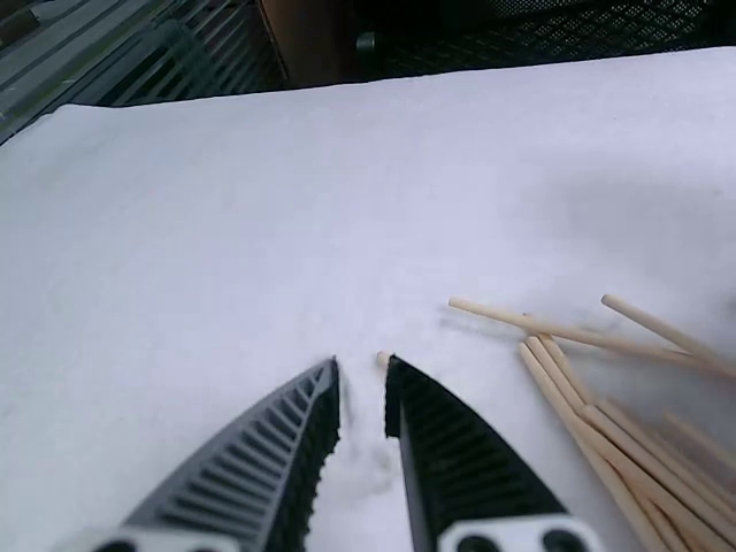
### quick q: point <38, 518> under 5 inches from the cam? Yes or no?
no

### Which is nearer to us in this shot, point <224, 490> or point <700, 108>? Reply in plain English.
Point <224, 490>, it seems.

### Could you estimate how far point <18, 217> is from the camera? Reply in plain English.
About 16.0 inches.

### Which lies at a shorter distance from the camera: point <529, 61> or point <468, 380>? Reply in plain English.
Point <468, 380>, by the look of it.

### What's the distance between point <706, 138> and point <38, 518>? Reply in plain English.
That's roughly 15.6 inches.

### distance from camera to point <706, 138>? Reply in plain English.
12.1 inches.

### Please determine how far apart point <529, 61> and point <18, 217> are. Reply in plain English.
I'd say 22.8 inches.

